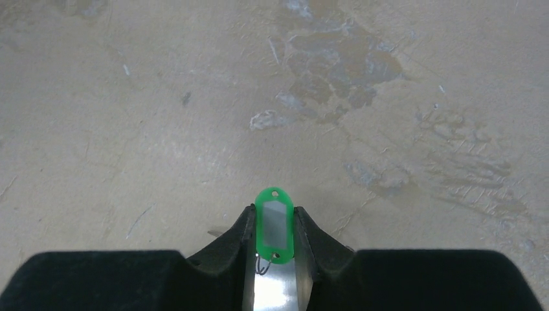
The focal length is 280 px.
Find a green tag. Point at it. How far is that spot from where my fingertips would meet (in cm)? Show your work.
Where the fingertips would meet: at (276, 209), depth ≈ 14.8 cm
Green tag: at (273, 201), depth ≈ 14.0 cm
Forward = object depth - fingertip depth = 14.0 - 14.8 = -0.8 cm
Right of the fingertips ≈ -0.1 cm
Down from the fingertips ≈ -0.5 cm
Total distance = sqrt(forward^2 + right^2 + down^2) = sqrt((-0.8)^2 + (-0.1)^2 + (-0.5)^2) = 0.9 cm
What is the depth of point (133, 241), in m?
0.21
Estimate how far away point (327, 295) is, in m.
0.06
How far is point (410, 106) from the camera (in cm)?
20.0
